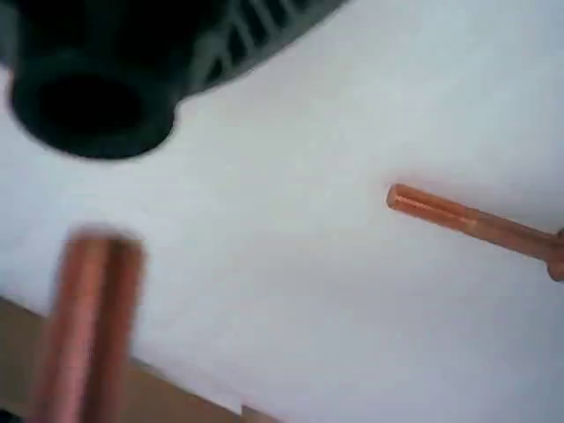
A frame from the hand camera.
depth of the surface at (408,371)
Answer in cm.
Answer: 22.4 centimetres.
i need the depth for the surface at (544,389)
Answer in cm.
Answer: Around 21.9 centimetres.
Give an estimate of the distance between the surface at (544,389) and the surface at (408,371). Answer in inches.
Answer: ~2.9 inches
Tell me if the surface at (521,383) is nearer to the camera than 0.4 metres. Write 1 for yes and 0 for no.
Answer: 1
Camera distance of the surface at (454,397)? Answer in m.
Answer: Depth: 0.221 metres.
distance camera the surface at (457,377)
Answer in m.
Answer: 0.222 metres.
